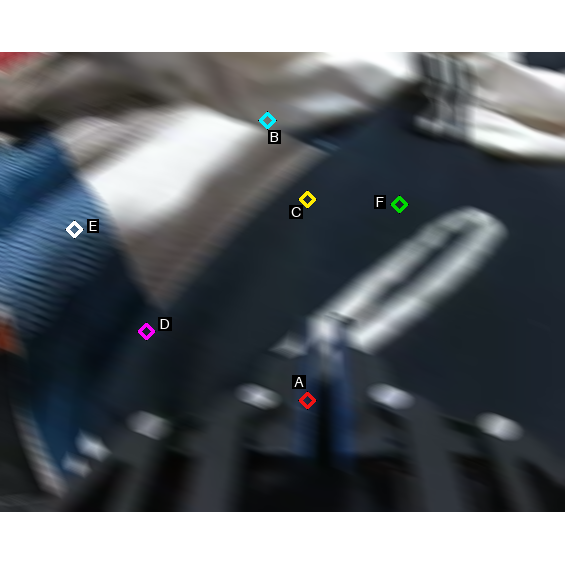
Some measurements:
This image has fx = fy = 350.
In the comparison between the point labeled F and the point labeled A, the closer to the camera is the point labeled A.
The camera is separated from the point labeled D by 14.4 centimetres.
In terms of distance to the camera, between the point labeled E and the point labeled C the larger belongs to the point labeled E.
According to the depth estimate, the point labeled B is 26.0 centimetres from the camera.
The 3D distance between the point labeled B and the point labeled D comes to 19.5 centimetres.
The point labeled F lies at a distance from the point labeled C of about 5.1 centimetres.
